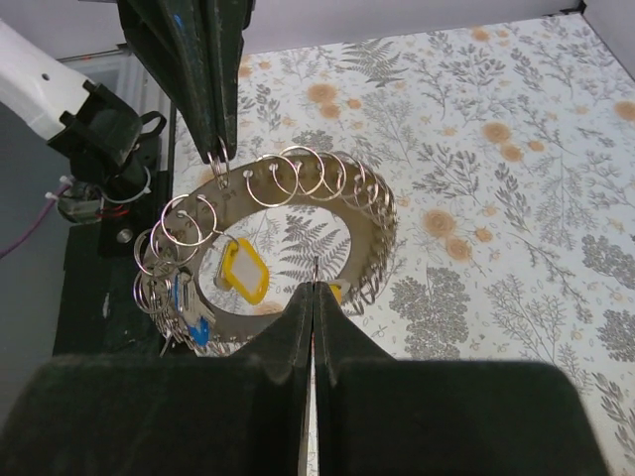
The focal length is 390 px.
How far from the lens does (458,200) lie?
50.0 centimetres

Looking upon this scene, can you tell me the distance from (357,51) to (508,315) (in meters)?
0.48

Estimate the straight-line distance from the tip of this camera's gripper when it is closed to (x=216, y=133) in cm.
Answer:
7.4

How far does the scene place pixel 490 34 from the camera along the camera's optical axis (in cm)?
65.9

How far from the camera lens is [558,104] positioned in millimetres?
574

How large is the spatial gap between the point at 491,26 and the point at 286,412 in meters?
0.80

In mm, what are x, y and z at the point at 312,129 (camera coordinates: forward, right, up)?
(569, -9, 165)

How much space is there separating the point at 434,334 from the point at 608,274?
0.722ft

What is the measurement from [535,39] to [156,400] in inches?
31.78

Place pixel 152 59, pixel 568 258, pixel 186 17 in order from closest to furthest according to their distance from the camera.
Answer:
pixel 186 17 → pixel 152 59 → pixel 568 258

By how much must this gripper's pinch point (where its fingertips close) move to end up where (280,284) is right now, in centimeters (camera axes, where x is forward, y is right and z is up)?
(30.5, -4.2, -2.9)

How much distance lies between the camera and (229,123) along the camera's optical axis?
15.3 centimetres

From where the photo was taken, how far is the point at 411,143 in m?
0.55

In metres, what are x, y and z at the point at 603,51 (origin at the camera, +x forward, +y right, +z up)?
(0.628, 0.465, 0.312)

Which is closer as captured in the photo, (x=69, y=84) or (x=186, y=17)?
(x=186, y=17)

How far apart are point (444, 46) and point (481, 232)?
1.185 feet

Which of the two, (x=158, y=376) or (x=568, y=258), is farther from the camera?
(x=568, y=258)

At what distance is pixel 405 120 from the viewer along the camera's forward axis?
570 millimetres

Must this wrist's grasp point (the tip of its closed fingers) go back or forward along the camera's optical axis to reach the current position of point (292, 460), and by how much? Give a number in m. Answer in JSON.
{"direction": "back", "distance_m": 0.086}

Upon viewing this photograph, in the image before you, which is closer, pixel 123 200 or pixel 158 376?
pixel 158 376

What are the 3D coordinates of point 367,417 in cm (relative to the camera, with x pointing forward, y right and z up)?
(3.1, 0.4, -1.4)

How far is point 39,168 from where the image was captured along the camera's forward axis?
0.56 metres

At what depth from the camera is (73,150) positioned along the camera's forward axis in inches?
16.08

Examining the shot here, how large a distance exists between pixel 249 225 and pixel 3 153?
0.40 meters

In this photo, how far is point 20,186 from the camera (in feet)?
1.77

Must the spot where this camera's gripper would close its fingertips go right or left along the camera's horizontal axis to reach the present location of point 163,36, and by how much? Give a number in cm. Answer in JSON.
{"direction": "left", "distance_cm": 6.1}

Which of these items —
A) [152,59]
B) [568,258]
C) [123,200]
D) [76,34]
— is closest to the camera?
[152,59]
